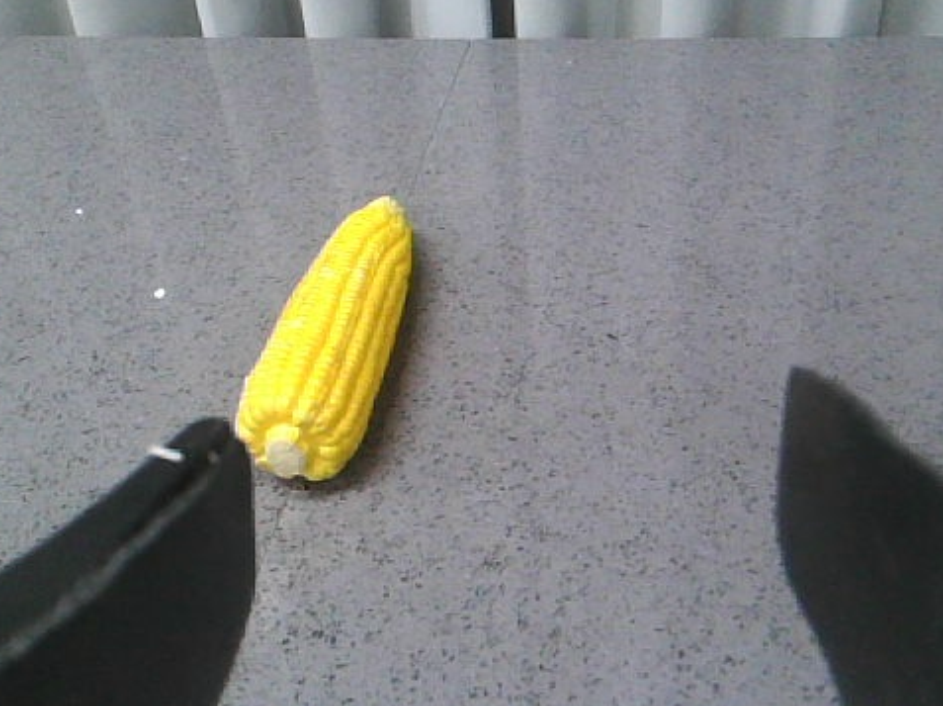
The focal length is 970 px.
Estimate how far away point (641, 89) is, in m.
0.674
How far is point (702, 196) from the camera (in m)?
0.550
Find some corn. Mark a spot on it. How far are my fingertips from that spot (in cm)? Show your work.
Where the fingertips would meet: pixel (526, 481), depth ≈ 11.7 cm
Corn: pixel (307, 394), depth ≈ 36.2 cm
Ahead = object depth - fingertip depth = 36.2 - 11.7 = 24.5 cm
Right of the fingertips ≈ -7.5 cm
Down from the fingertips ≈ 3.5 cm
Total distance = √(ahead² + right² + down²) = √(24.5² + (-7.5)² + 3.5²) = 25.9 cm
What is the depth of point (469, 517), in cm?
36.8
